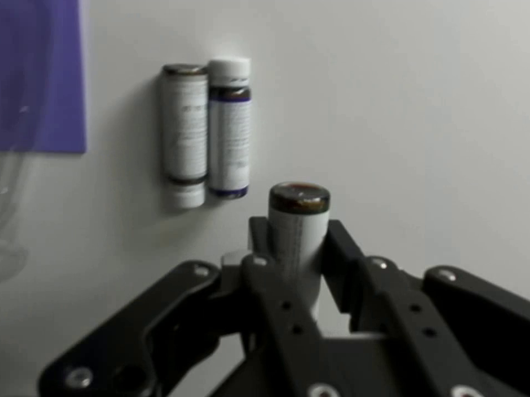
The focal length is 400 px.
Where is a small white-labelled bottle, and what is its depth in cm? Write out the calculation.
Location: (184, 105)
Endpoints: (184, 64), (184, 208)
Apparent size = 208 - 64 = 144 px
Real size ≈ 8.0 cm
Distance from the camera = focal length * real size / apparent size = 400 * 8.0 / 144 = 22.2 cm
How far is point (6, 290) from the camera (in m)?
0.26
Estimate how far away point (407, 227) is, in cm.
29.7
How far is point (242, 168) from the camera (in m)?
0.23
